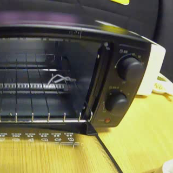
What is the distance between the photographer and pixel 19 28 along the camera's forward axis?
0.174 metres

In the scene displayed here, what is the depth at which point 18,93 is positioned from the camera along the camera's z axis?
30.5 cm

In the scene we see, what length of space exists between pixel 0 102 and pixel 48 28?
176mm

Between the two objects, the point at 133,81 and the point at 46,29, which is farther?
the point at 133,81

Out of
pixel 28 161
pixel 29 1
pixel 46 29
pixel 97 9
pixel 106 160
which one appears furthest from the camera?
pixel 97 9

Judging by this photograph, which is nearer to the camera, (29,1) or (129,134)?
(129,134)

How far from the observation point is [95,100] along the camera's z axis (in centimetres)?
26.9

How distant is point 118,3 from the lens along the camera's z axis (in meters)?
0.825

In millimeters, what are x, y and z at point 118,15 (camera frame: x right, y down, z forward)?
(207, -419, 859)

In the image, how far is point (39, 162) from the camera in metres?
0.224

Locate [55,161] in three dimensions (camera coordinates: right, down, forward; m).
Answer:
(-0.039, 0.123, 0.234)

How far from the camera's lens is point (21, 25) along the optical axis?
0.175 meters

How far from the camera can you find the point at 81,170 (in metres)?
0.233

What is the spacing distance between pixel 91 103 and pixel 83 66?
71mm

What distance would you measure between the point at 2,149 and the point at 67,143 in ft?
0.346

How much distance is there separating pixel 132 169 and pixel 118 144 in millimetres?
59

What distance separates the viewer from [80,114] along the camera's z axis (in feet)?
0.936
